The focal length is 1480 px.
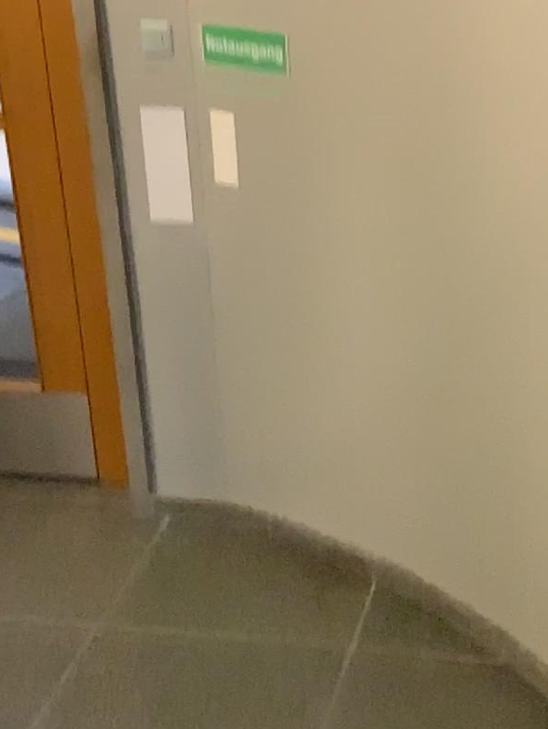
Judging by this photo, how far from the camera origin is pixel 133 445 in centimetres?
473

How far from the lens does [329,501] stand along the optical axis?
14.3 ft

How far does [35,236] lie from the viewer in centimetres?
459

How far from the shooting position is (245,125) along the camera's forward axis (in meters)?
4.11

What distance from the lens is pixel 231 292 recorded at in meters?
4.34

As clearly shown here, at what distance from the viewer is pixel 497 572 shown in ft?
12.6

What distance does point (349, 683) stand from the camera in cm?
384

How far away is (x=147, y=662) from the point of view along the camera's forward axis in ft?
13.1

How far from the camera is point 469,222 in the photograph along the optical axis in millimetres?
3560
